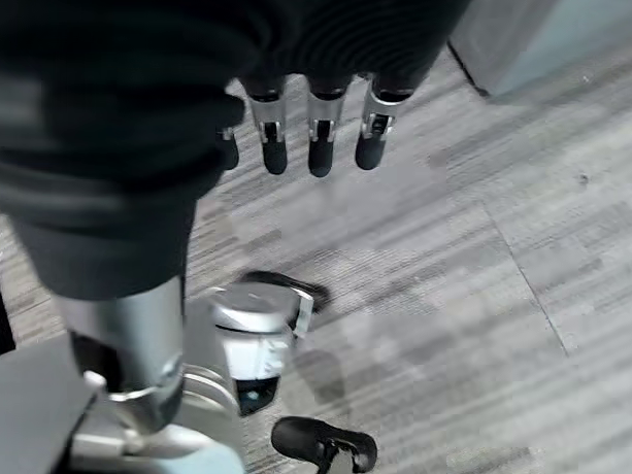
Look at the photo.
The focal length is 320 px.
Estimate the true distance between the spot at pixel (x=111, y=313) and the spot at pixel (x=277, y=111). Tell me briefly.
Estimated: 119 millimetres.
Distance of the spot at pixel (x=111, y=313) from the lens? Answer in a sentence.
It's 64 millimetres away.
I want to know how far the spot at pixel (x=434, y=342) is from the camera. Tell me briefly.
612 millimetres from the camera.
